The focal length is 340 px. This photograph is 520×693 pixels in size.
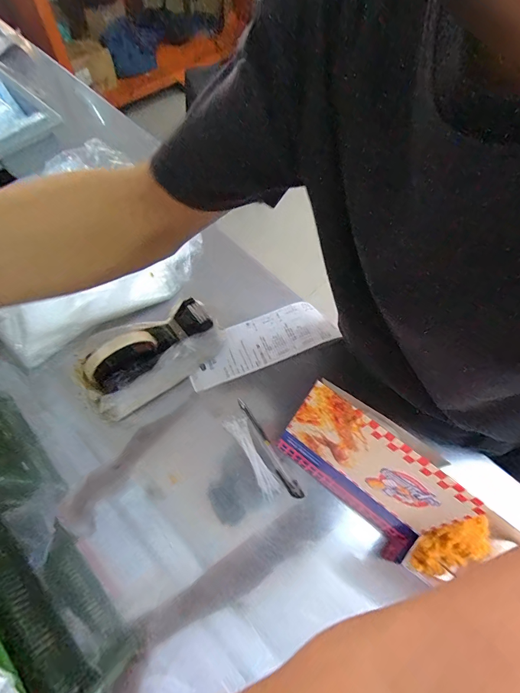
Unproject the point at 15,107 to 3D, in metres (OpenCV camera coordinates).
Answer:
(-0.435, -0.427, 0.604)

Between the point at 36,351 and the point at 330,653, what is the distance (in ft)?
1.558

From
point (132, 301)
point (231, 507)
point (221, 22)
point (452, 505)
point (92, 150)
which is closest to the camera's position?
point (452, 505)

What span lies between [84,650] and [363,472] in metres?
0.401

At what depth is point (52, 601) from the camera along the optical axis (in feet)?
1.378

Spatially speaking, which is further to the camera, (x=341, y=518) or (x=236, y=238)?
(x=341, y=518)

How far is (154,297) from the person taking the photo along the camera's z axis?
0.509 metres

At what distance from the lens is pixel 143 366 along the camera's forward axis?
0.392 metres

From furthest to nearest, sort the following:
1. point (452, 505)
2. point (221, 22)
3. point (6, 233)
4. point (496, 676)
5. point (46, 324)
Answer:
point (221, 22) → point (46, 324) → point (452, 505) → point (6, 233) → point (496, 676)

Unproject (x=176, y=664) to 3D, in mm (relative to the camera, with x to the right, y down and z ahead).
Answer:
(-120, 461, 492)

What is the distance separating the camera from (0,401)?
721 millimetres

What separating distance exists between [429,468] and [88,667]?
0.445 m

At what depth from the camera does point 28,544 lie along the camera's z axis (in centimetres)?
43.6

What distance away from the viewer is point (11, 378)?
2.334 feet

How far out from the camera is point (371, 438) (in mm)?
317

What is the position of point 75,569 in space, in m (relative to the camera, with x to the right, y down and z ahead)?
(-0.269, 0.325, 0.494)

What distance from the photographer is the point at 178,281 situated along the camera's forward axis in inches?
20.53

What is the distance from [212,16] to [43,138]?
2.020 meters

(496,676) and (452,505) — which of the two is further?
(452,505)

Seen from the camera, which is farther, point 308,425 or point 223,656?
point 223,656

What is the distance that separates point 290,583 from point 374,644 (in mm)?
563

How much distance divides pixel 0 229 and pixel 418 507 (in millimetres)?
414

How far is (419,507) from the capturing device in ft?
1.089
